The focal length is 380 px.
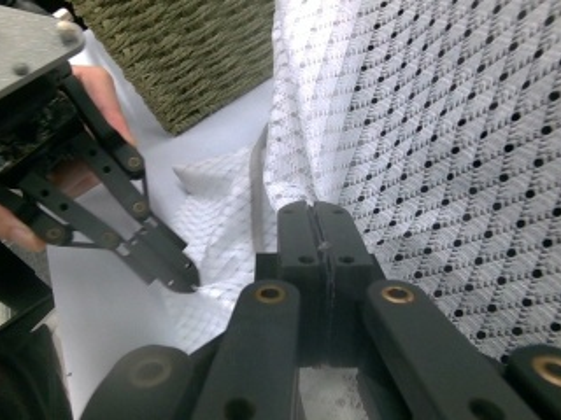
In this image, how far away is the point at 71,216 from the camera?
6.69 inches

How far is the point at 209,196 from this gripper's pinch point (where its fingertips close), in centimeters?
15.1

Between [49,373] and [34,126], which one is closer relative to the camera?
[34,126]

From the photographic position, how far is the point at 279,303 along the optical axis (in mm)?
68

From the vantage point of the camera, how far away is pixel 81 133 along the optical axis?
0.582 ft

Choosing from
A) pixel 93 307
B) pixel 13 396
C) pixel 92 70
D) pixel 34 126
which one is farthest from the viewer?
pixel 13 396

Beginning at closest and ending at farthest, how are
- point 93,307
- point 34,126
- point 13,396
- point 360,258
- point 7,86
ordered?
point 360,258
point 7,86
point 34,126
point 93,307
point 13,396

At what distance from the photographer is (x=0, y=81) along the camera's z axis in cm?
11.7

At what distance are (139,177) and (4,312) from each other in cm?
126.9

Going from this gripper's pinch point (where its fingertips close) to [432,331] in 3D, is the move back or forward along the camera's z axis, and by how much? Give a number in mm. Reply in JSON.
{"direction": "back", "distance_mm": 51}

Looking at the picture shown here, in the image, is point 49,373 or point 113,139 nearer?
point 113,139

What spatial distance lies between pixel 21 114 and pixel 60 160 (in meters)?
0.029

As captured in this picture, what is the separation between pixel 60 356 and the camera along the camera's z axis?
0.343 m

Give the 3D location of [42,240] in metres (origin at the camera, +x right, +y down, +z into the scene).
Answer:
(-0.109, 0.014, 0.172)

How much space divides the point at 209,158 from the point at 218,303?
11.3 cm

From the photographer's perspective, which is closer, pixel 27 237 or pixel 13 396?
pixel 27 237

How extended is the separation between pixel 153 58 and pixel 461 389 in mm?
262

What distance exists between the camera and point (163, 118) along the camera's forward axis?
0.282m

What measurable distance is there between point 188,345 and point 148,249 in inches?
2.57

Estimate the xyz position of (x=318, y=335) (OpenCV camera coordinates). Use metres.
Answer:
(0.008, 0.027, 0.082)

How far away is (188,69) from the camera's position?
0.268 m

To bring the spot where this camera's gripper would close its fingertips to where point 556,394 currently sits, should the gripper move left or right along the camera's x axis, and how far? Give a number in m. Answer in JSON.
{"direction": "right", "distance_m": 0.030}

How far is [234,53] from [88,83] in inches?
4.74

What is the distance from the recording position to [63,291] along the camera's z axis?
0.826ft

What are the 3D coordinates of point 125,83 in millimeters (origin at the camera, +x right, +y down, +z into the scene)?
(-148, -122, 360)

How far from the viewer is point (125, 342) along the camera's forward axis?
0.736ft

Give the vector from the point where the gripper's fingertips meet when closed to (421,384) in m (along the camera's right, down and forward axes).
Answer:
(0.012, 0.015, -0.061)
